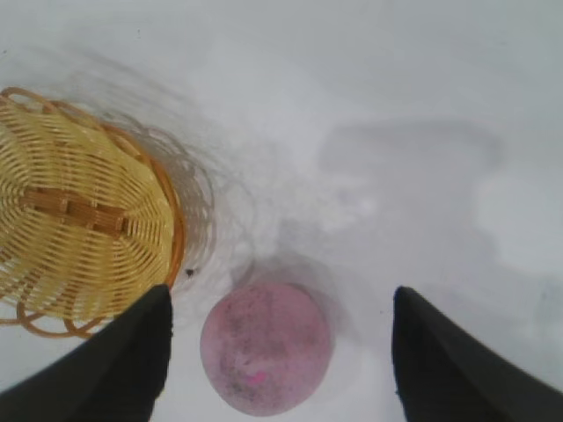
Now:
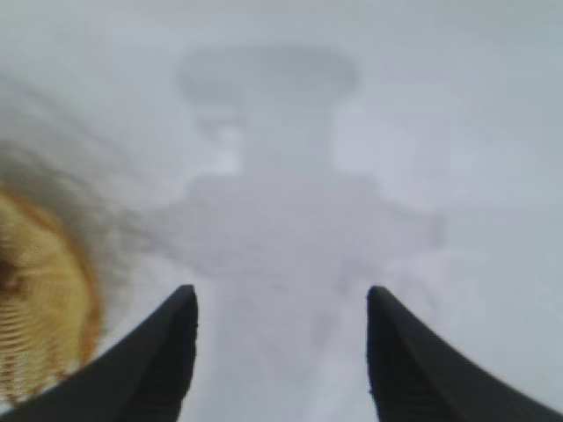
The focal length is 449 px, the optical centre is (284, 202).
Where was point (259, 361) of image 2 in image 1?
[342, 300]
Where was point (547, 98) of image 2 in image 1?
out of view
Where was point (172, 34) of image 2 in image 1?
out of view
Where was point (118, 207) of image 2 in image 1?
[202, 156]
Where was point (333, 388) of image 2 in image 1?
hidden
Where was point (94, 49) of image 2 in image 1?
[179, 23]
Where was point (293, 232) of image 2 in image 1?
[362, 160]
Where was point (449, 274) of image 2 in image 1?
[548, 188]
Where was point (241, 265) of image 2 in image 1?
[314, 200]
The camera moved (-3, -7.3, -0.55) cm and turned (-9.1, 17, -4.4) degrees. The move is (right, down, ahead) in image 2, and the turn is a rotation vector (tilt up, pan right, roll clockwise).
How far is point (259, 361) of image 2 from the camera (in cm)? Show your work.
Same point in image 1: (342, 300)
Lens distortion: small
Corrected for the turn = (342, 300) rotated by (9.1, -17, 4.4) degrees = (203, 226)
Parallax in y = 226 − 361 = -135 px
Pixels from centre = 226 − 202 = 24 px
Depth = (focal length × move down − pixels from centre × move ahead) / parallax = (449 × (-7.3) − 24 × (-0.55)) / (-135) = (-3277.7 − (-13.2)) / (-135) = -3264.5 / (-135) = 24.2 cm
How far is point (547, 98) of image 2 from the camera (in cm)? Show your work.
Same point in image 1: out of view, so can't triangulate
Depth by eye ≈ 22.9 cm
